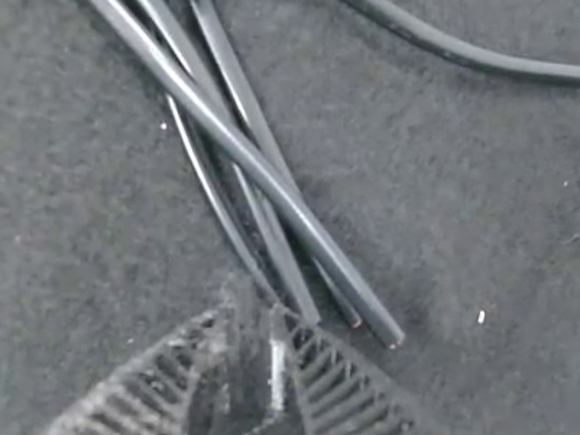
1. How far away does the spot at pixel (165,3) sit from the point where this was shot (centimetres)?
I'd say 12.9 cm.
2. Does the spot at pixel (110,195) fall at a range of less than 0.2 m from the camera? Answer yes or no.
Yes.
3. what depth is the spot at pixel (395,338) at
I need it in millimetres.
Estimated at 133 mm.
